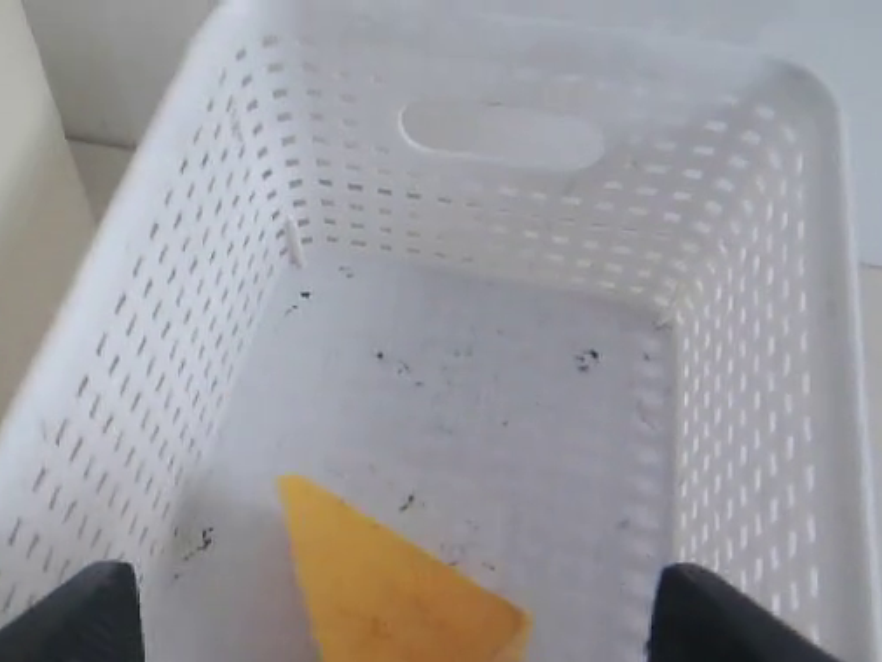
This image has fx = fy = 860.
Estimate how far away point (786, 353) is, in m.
0.177
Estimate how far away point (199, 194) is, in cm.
20.3
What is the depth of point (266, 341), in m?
0.258
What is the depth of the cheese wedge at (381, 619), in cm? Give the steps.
Real span ≈ 3.9 cm
Opposite edges: (314, 637), (490, 592)
Span in the image = sqrt((490 - 314)^2 + (637 - 592)^2) = 182 px
Depth = focal length * real span / span in the image = 860 * 3.9 / 182 = 18.4 cm
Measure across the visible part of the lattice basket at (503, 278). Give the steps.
Real span ≈ 14.6 cm
Opposite edges: (9, 416), (863, 426)
Span in the image = sqrt((863 - 9)^2 + (426 - 416)^2) = 854 px
